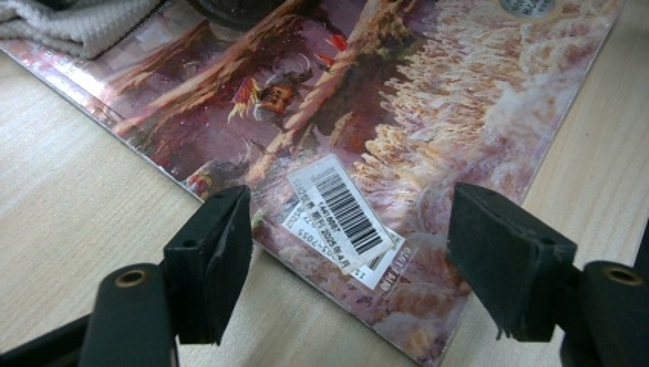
Moving the cloth near (80, 28) toward the white barcode sticker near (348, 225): up or down, as seen in the picture?
Down.

Please state how far the white barcode sticker near (348, 225) has to travel left/right, up/down and forward/back, in directions relative to the camera, to get to the white barcode label near (368, 274).
0.6 cm right, then 1.5 cm down, then 0.6 cm back.

Which direction, right or left, gets the white barcode label over to the cloth near (80, 28)?
Left.

Is the white barcode sticker too wide for the robot's fingers, which open to 3 cm? Yes or no?
No.

Say whether the cover near (391, 98) appears up or down from the white barcode sticker in the image.
Up.

To bring the cover near (391, 98) to the cloth near (80, 28), is the motion to the right or to the left in the image?
Left.

